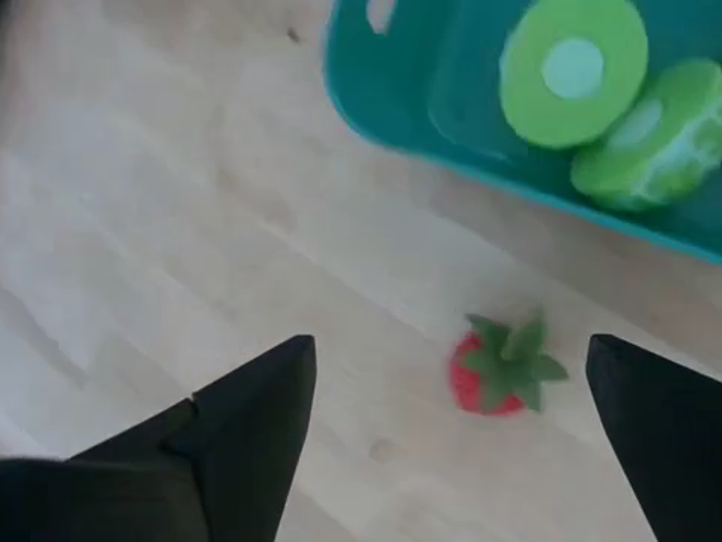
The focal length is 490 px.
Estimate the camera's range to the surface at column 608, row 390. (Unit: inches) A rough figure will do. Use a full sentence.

The scene depth at the surface at column 608, row 390 is 4 inches.

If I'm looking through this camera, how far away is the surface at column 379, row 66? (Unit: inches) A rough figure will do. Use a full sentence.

The surface at column 379, row 66 lies at roughly 6 inches from the camera.

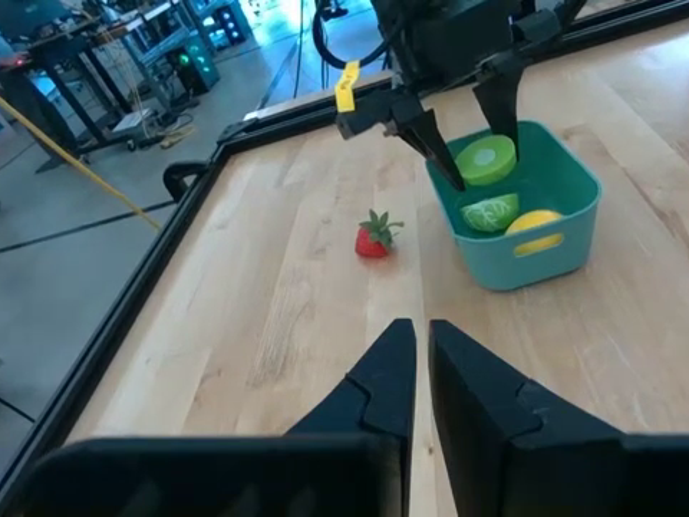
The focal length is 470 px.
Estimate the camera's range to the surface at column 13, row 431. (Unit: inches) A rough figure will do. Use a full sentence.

The scene depth at the surface at column 13, row 431 is 68 inches.

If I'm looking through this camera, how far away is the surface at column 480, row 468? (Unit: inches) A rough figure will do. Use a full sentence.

The surface at column 480, row 468 lies at roughly 3 inches from the camera.

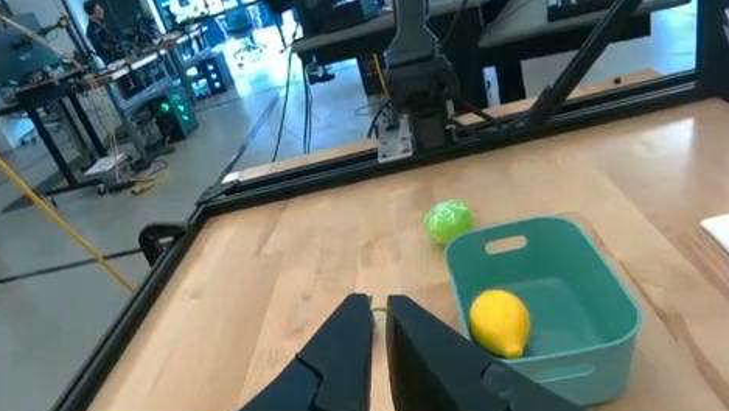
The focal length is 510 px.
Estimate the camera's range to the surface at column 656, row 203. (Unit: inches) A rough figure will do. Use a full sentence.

The scene depth at the surface at column 656, row 203 is 19 inches.

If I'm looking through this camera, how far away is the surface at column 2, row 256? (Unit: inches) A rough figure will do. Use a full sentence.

The surface at column 2, row 256 lies at roughly 129 inches from the camera.

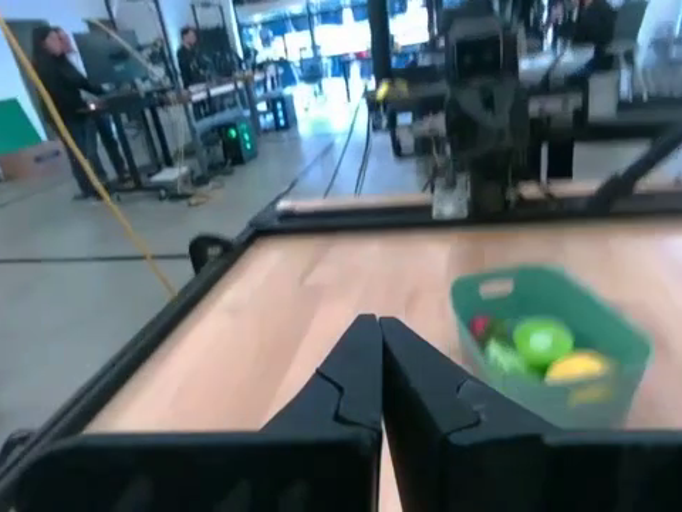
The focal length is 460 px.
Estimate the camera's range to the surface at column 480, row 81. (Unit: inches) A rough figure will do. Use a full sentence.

The scene depth at the surface at column 480, row 81 is 17 inches.

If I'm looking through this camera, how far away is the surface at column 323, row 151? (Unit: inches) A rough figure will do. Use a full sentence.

The surface at column 323, row 151 lies at roughly 185 inches from the camera.

